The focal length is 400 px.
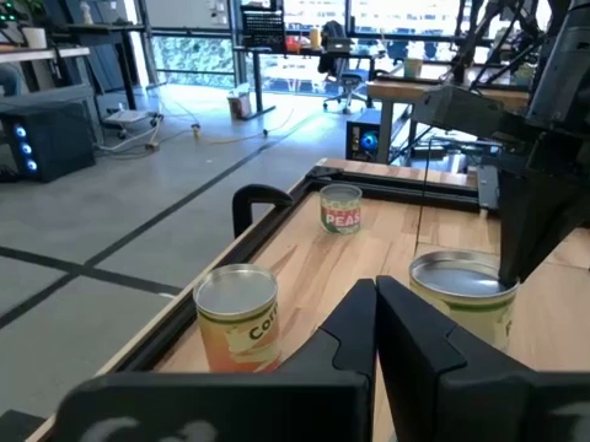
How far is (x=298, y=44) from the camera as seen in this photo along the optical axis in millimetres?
4070

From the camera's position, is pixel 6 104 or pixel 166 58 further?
pixel 166 58

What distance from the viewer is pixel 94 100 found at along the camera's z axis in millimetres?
3547

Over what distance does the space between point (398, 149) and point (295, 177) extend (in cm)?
82.9

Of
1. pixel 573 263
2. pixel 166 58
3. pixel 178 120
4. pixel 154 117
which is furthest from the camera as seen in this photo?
pixel 166 58

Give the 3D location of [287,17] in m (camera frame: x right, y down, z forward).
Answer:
(-0.070, -2.062, 4.065)

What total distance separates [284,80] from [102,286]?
3733mm

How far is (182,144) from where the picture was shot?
12.633 feet

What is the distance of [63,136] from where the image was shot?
3.151 m

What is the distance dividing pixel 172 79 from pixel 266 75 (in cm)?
126.0

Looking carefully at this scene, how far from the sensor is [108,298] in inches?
73.06

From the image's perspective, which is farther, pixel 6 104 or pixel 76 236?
pixel 6 104

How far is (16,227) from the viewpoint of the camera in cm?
249.4

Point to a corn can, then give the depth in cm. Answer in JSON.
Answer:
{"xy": [240, 316], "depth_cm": 31.7}

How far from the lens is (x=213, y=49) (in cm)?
498.1

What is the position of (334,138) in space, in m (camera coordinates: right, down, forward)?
(0.416, -0.840, 4.027)

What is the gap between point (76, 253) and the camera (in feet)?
7.269

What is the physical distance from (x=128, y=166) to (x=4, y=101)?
2.872 ft
